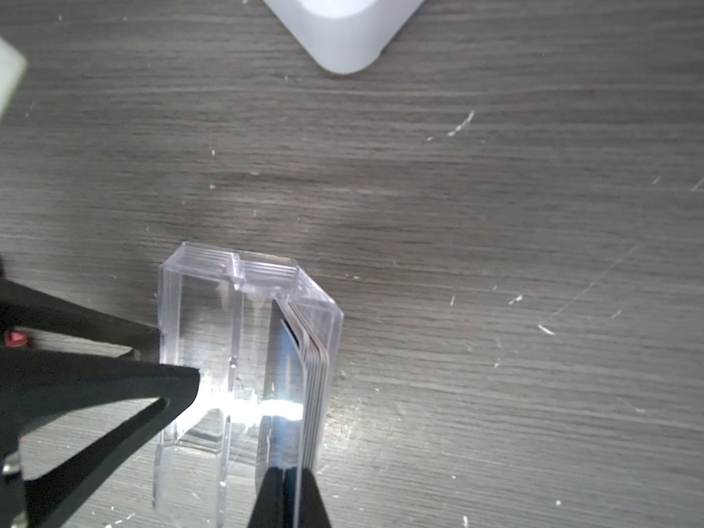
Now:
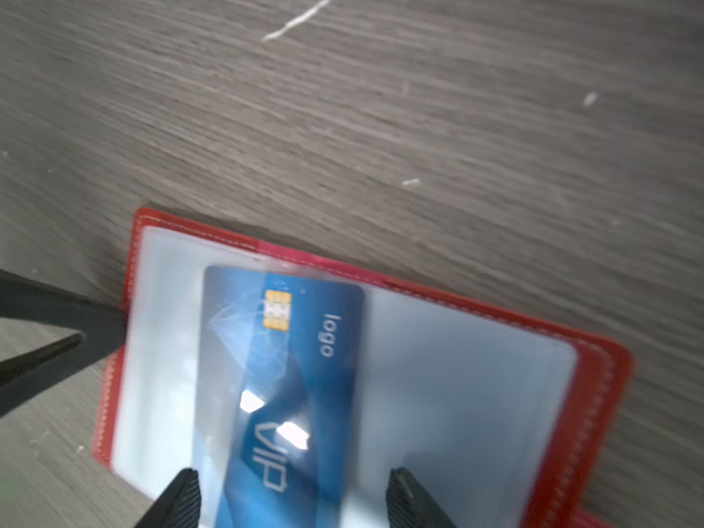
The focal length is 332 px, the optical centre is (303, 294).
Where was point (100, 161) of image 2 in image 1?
out of view
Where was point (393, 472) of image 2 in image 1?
moved
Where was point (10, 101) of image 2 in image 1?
out of view
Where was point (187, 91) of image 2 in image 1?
out of view
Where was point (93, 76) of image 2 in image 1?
out of view
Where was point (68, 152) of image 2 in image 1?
out of view
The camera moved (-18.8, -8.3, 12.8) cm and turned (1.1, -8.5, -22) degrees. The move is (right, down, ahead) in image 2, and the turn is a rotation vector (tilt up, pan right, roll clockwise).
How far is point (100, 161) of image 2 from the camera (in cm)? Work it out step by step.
Same point in image 1: out of view, so can't triangulate
Estimated depth: about 13.8 cm
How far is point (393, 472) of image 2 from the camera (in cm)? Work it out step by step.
Same point in image 1: it moved, so can't triangulate
Estimated depth: about 8.9 cm
